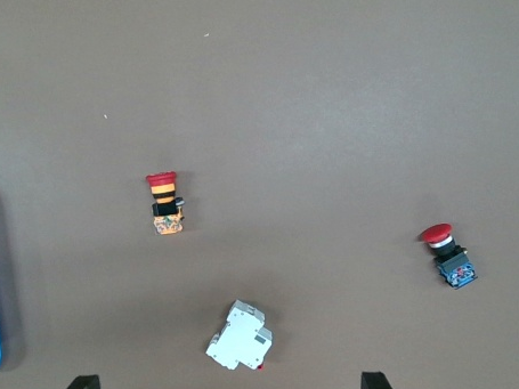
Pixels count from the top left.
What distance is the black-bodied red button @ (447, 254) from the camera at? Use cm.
55.0 centimetres
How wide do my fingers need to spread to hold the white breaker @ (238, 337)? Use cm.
6.6 centimetres
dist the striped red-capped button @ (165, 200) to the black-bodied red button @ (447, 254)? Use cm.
35.9 centimetres
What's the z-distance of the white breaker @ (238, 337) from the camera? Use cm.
56.3 centimetres
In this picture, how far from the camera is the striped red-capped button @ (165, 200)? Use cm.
55.4 centimetres
